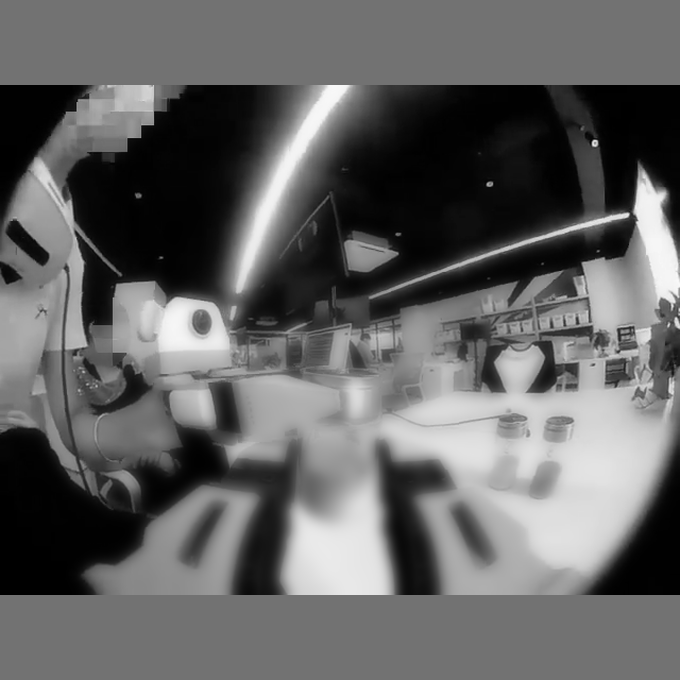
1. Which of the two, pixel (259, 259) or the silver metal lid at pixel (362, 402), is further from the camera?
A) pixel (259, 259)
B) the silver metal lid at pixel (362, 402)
A
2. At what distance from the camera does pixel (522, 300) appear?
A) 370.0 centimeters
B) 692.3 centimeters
A
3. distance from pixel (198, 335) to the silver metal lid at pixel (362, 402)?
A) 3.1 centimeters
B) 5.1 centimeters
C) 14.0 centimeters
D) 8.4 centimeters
C
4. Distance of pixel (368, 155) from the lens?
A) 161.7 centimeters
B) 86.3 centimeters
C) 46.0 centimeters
A
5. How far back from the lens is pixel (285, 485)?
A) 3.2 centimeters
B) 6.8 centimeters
B
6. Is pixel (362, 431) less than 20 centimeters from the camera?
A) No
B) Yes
B
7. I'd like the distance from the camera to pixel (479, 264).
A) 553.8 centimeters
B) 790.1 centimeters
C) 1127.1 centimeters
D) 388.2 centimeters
D
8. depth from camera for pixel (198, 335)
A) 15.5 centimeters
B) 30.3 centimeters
A
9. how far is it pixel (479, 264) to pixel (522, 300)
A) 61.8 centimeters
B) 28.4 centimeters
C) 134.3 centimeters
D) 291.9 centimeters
C
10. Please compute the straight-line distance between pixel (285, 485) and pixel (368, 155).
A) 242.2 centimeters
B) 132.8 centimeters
A
